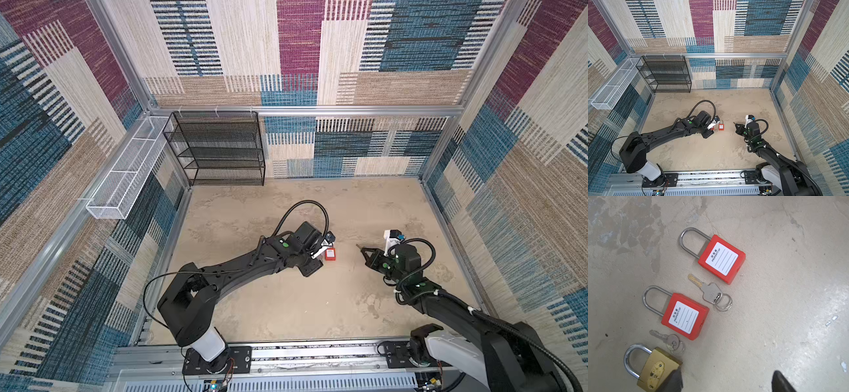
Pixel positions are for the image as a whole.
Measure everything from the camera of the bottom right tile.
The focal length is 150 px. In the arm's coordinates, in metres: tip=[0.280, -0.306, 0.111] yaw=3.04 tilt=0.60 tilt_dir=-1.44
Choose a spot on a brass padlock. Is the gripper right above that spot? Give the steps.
Brass padlock: at (653, 370)
Where the gripper would land: (736, 346)
Gap right in the picture ≈ -0.099 m
Gap up in the picture ≈ -0.025 m
Picture right, in the arm's axes = (cos(yaw), sin(yaw)) = (cos(3.04), sin(3.04)) = (-0.995, 0.101)
Picture up, in the arm's axes = (-sin(yaw), cos(yaw)) = (-0.101, -0.995)
Move = gap right × picture right + gap up × picture up = -0.099 × (-0.995, 0.101) + (-0.025) × (-0.101, -0.995) = (0.101, 0.015) m
New position = tip + move = (0.280, -0.306) + (0.101, 0.015) = (0.381, -0.291) m
Distance to move = √(0.101² + 0.015²) = 0.102 m
Lined up (within 0.02 m)? 0.102 ≥ 0.02, so no
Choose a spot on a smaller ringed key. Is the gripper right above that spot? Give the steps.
Smaller ringed key: at (669, 337)
Where the gripper would land: (736, 346)
Gap right in the picture ≈ -0.088 m
Gap up in the picture ≈ 0.008 m
Picture right, in the arm's axes = (cos(yaw), sin(yaw)) = (cos(3.04), sin(3.04)) = (-0.995, 0.101)
Picture up, in the arm's axes = (-sin(yaw), cos(yaw)) = (-0.101, -0.995)
Move = gap right × picture right + gap up × picture up = -0.088 × (-0.995, 0.101) + 0.008 × (-0.101, -0.995) = (0.087, -0.017) m
New position = tip + move = (0.280, -0.306) + (0.087, -0.017) = (0.367, -0.323) m
Distance to move = √(0.087² + (-0.017)²) = 0.089 m
Lined up (within 0.02 m)? 0.089 ≥ 0.02, so no
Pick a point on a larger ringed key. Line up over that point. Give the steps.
Larger ringed key: at (709, 290)
Where the gripper would land: (736, 346)
Gap right in the picture ≈ -0.034 m
Gap up in the picture ≈ 0.065 m
Picture right, in the arm's axes = (cos(yaw), sin(yaw)) = (cos(3.04), sin(3.04)) = (-0.995, 0.101)
Picture up, in the arm's axes = (-sin(yaw), cos(yaw)) = (-0.101, -0.995)
Move = gap right × picture right + gap up × picture up = -0.034 × (-0.995, 0.101) + 0.065 × (-0.101, -0.995) = (0.027, -0.068) m
New position = tip + move = (0.280, -0.306) + (0.027, -0.068) = (0.307, -0.374) m
Distance to move = √(0.027² + (-0.068)²) = 0.073 m
Lined up already (within 0.02 m)? 0.073 ≥ 0.02, so no
